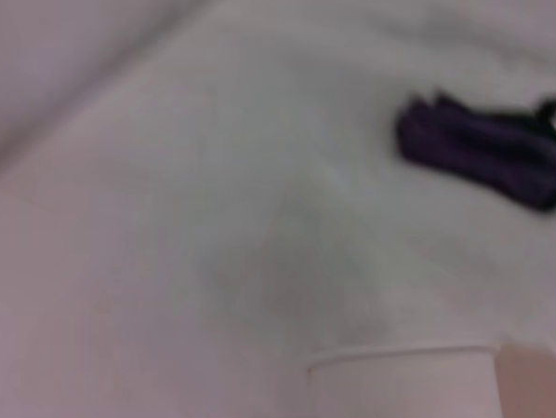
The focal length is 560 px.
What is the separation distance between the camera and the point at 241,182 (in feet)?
1.26

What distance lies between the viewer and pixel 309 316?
318mm

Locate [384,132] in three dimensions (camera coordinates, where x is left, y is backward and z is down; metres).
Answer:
(-0.081, -0.434, -0.058)

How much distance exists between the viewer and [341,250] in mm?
353

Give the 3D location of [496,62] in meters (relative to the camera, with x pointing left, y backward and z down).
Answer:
(-0.193, -0.507, -0.129)

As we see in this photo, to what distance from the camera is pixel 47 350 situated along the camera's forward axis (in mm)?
294

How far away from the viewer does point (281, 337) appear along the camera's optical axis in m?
0.31

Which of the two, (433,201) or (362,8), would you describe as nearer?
(433,201)

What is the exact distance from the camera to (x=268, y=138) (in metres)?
0.42

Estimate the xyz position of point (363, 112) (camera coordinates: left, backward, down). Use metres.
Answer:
(-0.067, -0.449, -0.076)

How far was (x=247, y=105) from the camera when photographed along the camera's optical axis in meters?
0.44

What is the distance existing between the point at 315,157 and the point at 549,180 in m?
0.16

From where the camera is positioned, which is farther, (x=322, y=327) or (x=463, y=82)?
(x=463, y=82)

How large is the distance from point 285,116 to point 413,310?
185 millimetres

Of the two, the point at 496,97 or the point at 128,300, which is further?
the point at 496,97

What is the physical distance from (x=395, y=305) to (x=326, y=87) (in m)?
0.21

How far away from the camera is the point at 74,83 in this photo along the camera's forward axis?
41.3 cm

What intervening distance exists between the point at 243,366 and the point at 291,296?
52mm

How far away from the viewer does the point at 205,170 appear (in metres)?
0.39

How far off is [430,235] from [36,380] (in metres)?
0.24

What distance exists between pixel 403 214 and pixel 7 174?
0.859ft
